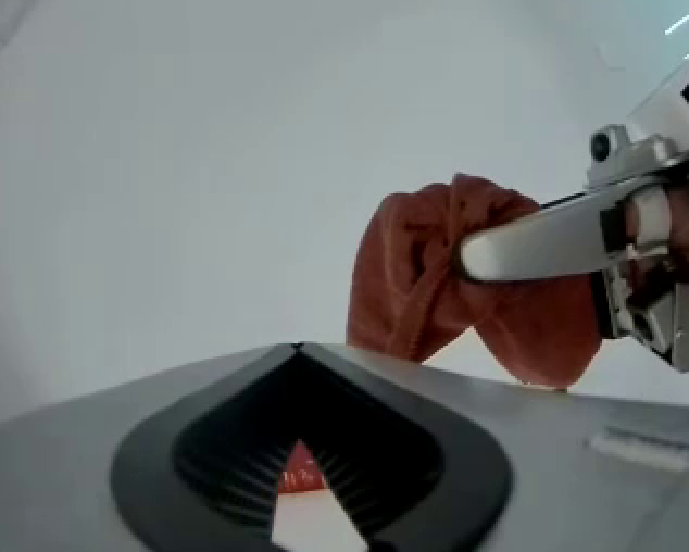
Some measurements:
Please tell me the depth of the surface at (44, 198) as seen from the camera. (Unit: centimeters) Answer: 63.9 centimeters
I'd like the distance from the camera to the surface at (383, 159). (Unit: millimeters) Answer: 686 millimeters
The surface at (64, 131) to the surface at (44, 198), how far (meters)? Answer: 0.201 meters
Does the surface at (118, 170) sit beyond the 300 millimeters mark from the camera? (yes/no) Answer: yes
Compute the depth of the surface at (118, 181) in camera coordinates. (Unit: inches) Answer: 25.8 inches
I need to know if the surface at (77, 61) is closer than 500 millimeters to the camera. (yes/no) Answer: no
